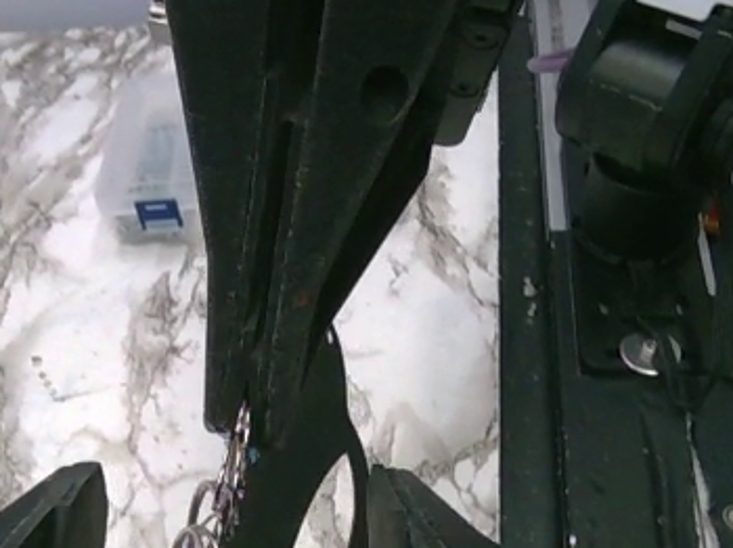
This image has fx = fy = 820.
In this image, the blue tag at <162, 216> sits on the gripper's left.
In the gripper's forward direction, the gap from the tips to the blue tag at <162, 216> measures 32.9 cm.
